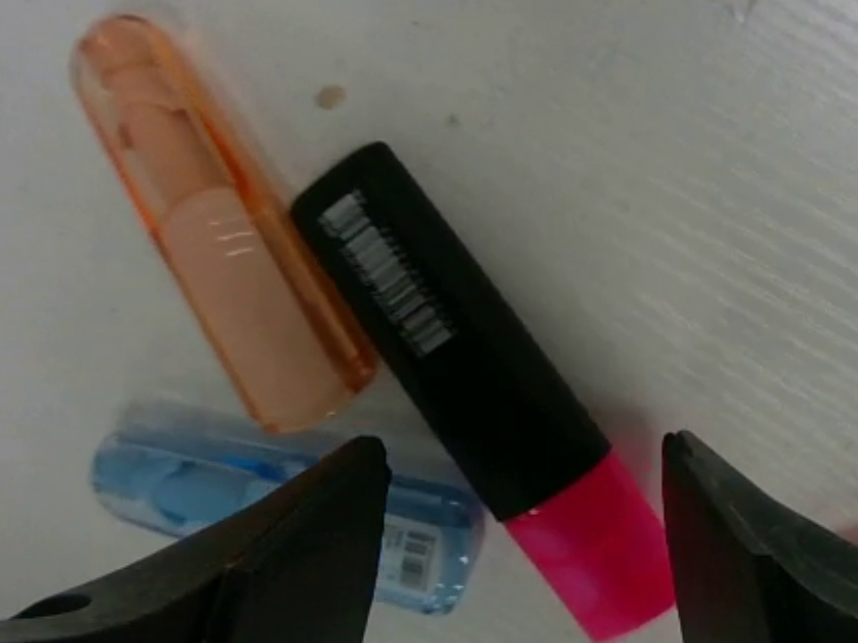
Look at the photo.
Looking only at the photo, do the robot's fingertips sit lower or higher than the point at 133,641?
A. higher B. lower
A
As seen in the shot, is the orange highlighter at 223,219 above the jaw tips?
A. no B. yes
B
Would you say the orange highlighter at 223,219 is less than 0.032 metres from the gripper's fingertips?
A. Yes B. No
B
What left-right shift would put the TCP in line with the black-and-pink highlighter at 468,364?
left: 0.010 metres
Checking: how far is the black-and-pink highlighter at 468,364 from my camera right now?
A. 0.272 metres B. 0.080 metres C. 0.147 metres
C
